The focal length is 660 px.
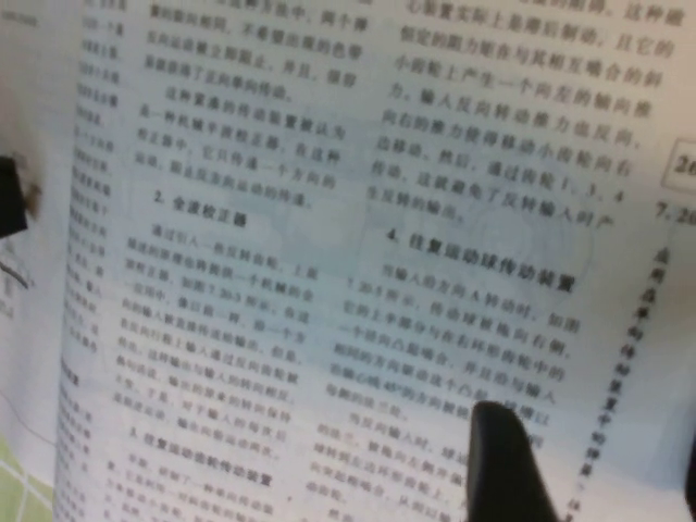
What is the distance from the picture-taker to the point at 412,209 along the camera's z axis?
139 mm

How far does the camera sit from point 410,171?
13.8cm

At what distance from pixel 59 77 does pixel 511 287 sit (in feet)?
0.41

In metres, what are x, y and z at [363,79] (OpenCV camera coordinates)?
(0.004, -0.041, 0.137)

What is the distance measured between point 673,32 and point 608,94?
0.01 meters

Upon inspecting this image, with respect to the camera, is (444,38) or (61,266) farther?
(61,266)

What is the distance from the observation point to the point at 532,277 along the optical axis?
0.13 meters

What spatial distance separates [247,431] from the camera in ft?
0.54

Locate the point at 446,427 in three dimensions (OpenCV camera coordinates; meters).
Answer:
(0.022, 0.034, 0.146)

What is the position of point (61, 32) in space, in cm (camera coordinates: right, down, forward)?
(-7.1, -6.1, 16.7)

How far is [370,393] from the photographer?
150 mm

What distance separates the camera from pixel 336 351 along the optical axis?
151mm

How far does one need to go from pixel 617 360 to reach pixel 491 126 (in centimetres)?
5.3

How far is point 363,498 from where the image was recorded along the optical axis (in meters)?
0.16

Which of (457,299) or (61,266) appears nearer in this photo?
(457,299)

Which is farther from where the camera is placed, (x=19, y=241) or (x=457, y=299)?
(x=19, y=241)

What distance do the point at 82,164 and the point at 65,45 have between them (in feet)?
0.10

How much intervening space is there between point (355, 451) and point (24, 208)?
11.5cm

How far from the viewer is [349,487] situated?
0.515ft

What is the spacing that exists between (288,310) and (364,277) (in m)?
0.02

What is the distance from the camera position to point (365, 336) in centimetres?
14.8
